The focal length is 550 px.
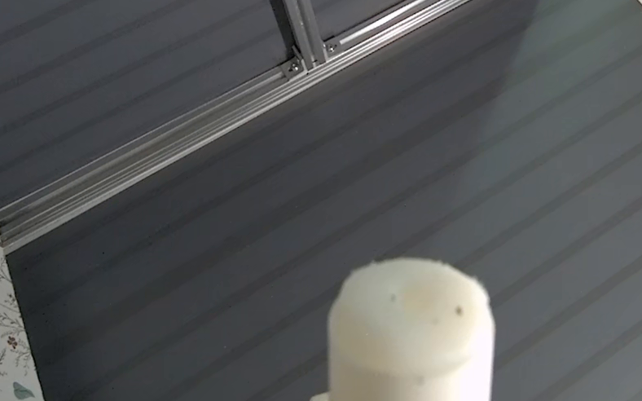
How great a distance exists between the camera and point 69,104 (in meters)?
0.68

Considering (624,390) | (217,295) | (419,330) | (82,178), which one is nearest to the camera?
(419,330)

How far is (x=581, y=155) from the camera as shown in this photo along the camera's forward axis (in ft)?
2.28

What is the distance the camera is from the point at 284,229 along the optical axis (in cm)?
74.4

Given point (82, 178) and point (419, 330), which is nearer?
point (419, 330)

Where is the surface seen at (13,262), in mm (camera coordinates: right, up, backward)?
(-391, -69, -803)

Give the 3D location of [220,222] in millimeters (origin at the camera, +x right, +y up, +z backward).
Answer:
(-125, -23, -765)

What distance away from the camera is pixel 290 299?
71.6 centimetres

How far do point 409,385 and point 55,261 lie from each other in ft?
2.64

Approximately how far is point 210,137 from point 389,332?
752 millimetres

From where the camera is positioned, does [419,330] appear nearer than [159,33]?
Yes

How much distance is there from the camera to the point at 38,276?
2.593ft

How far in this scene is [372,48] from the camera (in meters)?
0.79

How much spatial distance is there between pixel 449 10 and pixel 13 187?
62.7 cm

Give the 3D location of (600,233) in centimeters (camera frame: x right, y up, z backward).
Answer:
(35.9, -4.0, -66.2)

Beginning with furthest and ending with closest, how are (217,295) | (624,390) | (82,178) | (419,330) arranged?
(82,178), (217,295), (624,390), (419,330)

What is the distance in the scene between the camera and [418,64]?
778 millimetres

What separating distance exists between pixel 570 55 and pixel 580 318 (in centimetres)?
34.7

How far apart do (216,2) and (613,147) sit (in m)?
0.54

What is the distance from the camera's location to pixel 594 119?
0.71 metres

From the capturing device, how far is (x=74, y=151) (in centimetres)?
75.5

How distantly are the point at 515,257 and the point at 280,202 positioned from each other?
0.31 metres
